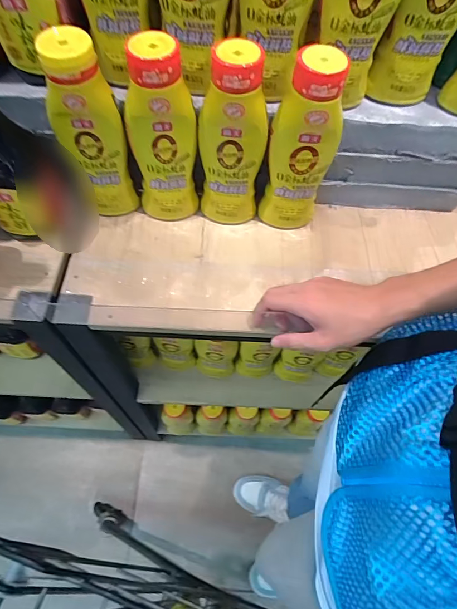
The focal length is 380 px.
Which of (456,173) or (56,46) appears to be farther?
(456,173)

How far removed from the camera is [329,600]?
399 millimetres

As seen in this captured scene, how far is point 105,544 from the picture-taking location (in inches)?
41.78

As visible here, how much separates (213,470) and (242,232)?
0.874 meters

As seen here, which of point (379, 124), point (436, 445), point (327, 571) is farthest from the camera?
point (379, 124)

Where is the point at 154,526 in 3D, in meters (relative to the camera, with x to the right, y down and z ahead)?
(-0.211, 0.633, 1.069)

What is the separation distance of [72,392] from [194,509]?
57.6 cm

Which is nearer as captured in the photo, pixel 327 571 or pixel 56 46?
pixel 56 46

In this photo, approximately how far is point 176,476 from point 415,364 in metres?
0.958

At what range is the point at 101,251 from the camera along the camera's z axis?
0.513 m

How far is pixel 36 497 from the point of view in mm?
1127

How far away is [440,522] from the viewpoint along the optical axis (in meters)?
0.279

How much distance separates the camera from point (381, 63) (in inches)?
16.81

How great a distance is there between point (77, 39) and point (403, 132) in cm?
37.4

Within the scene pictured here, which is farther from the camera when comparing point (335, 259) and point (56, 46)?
point (335, 259)

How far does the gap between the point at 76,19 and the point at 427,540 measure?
57.9cm

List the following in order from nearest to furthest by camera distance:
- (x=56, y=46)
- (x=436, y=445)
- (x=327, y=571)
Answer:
(x=436, y=445) < (x=56, y=46) < (x=327, y=571)

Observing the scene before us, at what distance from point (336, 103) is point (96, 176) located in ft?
0.970

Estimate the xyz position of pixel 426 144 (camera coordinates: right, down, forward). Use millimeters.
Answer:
(249, -202, 473)

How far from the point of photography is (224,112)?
391 millimetres

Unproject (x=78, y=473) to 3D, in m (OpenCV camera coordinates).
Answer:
(-0.461, 0.522, 1.160)

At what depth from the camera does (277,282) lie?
1.636 feet

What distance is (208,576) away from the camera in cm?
103.4
